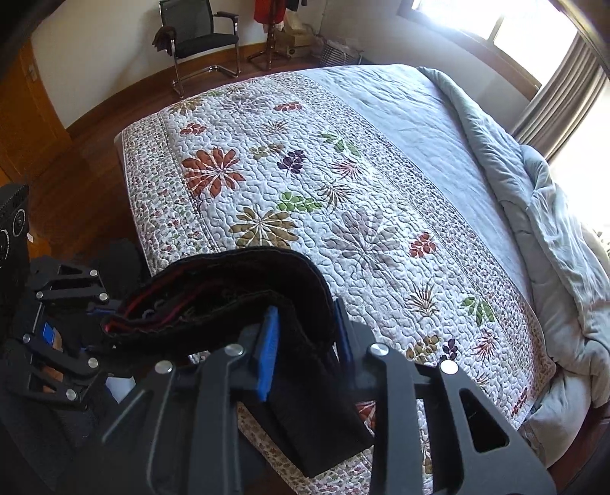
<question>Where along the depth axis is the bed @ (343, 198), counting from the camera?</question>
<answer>around 542 millimeters</answer>
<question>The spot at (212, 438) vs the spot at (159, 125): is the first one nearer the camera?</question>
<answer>yes</answer>
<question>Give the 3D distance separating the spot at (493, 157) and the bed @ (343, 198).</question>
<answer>around 751 millimeters</answer>
